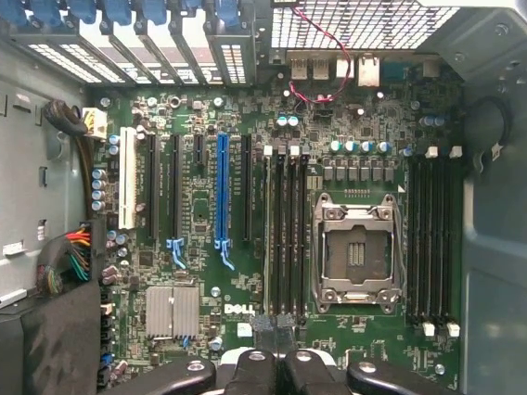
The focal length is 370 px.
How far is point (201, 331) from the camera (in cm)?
31.9
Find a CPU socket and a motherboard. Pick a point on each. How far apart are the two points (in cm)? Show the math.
CPU socket: at (354, 269), depth ≈ 31.4 cm
Motherboard: at (258, 202), depth ≈ 31.9 cm
Offset across the image ≈ 10.1 cm
Depth offset = 31.9 - 31.4 = 0.5 cm
Straight-line distance = √(offset across the image² + depth offset²) = √(10.1² + 0.5²) = 10.1 cm
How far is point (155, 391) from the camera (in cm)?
7.6
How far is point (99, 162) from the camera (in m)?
0.323
